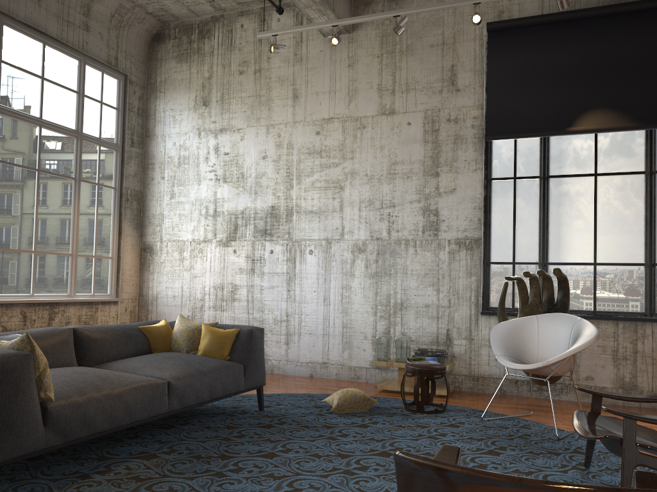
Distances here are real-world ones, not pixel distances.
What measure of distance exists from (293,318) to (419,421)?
2.96 m

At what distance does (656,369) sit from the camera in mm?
6177

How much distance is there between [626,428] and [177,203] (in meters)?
6.98

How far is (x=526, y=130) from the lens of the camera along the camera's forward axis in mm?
6759

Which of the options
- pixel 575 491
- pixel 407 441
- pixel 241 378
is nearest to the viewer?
pixel 575 491

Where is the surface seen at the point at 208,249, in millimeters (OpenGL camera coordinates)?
(-1764, 218, -8384)

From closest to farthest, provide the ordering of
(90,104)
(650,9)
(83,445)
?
1. (83,445)
2. (650,9)
3. (90,104)

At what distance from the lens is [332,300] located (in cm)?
762

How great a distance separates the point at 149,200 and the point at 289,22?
3.40 metres

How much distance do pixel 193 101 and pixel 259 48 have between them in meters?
1.30

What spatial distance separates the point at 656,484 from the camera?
201 centimetres

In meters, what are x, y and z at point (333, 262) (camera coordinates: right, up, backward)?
(0.06, 0.02, -7.64)

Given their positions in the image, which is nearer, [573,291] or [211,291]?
[573,291]

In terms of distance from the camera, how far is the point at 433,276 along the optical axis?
23.4 ft

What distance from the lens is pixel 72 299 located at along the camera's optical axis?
753 cm

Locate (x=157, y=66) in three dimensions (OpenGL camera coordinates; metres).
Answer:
(-2.67, 3.09, -8.89)

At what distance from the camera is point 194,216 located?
335 inches

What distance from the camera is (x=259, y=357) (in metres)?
5.37

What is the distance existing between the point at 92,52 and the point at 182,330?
4.81 m

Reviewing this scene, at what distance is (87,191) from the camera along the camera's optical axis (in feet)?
26.1

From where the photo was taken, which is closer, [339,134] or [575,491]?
[575,491]

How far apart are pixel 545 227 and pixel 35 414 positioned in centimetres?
565

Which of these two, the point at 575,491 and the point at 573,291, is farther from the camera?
the point at 573,291
